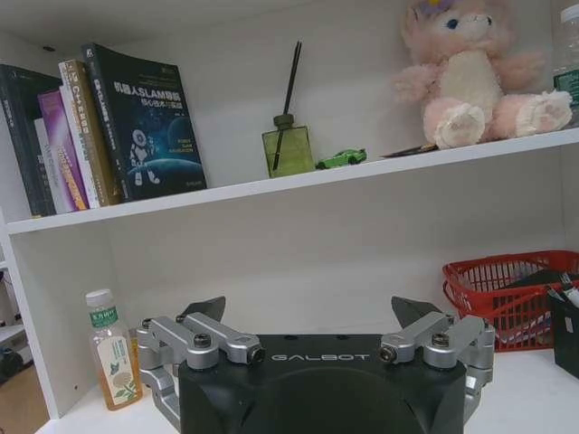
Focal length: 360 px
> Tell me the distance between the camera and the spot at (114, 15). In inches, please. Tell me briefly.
Depth: 24.3 inches.
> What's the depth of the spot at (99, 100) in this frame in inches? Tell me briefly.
The camera is 22.4 inches from the spot at (99, 100).
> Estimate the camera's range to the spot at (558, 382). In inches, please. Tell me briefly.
19.6 inches, roughly.
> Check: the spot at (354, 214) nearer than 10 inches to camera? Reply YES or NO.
NO
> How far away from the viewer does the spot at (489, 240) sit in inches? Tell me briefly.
That's 28.4 inches.
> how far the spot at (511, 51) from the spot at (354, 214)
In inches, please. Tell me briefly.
Approximately 16.6 inches.
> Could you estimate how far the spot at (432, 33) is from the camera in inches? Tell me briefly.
23.6 inches or so.
